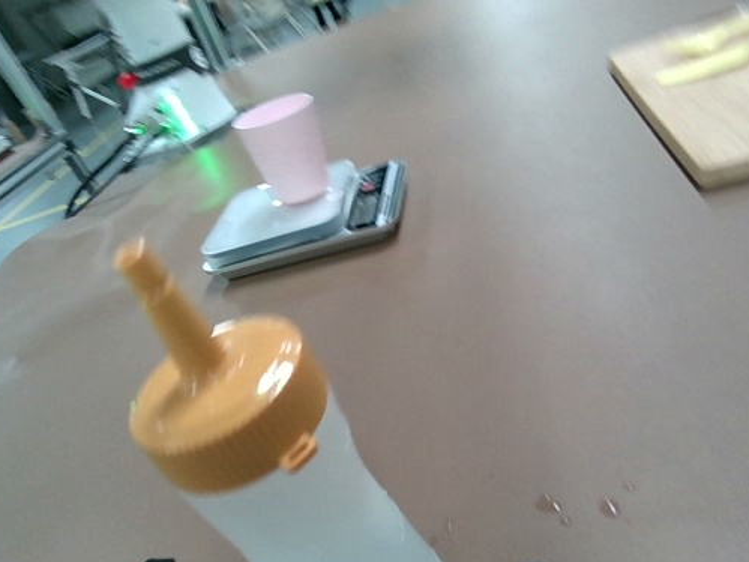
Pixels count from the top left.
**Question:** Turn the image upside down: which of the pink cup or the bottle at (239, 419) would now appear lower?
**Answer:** the pink cup

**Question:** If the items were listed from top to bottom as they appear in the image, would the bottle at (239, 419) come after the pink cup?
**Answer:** yes

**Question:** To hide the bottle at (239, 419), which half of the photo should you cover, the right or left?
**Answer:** left

